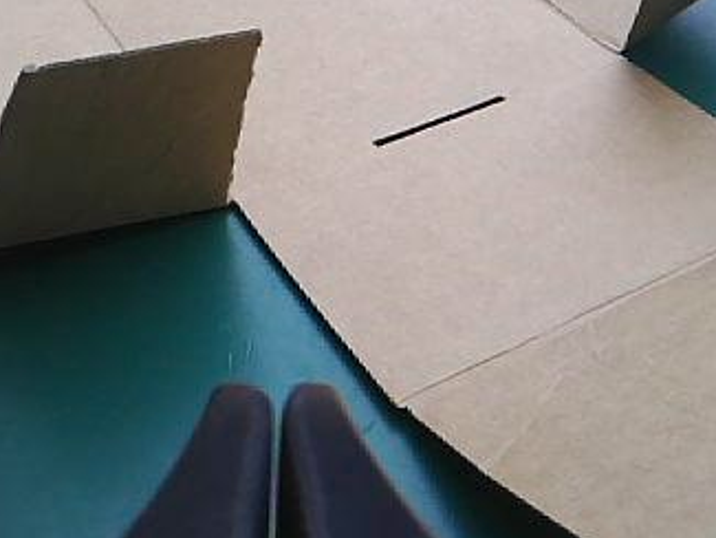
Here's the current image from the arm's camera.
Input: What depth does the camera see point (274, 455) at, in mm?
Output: The camera is 107 mm from point (274, 455).
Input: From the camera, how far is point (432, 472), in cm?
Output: I'd say 31.3 cm.
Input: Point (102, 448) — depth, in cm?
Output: The camera is 30.8 cm from point (102, 448).
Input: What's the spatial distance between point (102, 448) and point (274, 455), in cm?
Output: Close to 21.4 cm.
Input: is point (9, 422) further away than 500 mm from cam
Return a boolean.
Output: False
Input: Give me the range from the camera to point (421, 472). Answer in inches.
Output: Depth: 12.3 in.
